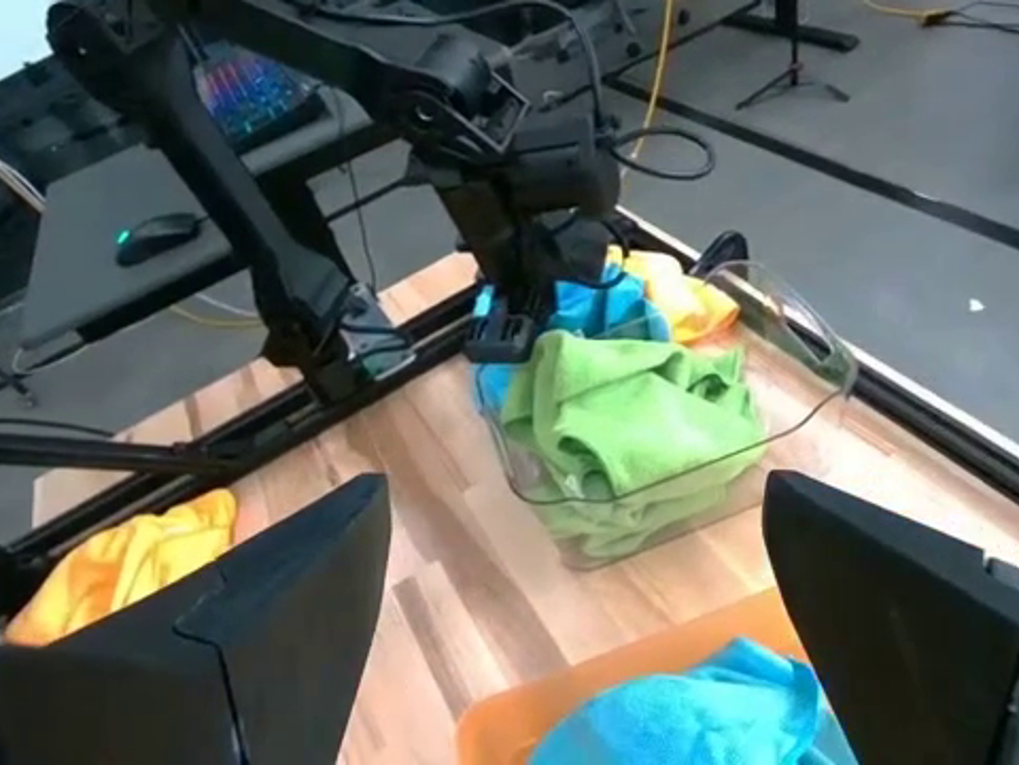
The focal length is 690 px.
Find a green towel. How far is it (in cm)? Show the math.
Position in the image: (627, 411)
Edge pixels: (603, 340), (675, 522)
Apparent size = √((675 - 603)² + (522 - 340)²) = 196 px
Actual size ≈ 14.5 cm
Distance = focal length · actual size / apparent size = 690 · 14.5 / 196 = 51.0 cm
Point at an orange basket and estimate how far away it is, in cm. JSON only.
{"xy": [510, 721], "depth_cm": 44.8}
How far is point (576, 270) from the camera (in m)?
0.53
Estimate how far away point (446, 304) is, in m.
0.80
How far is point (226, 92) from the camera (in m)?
1.01
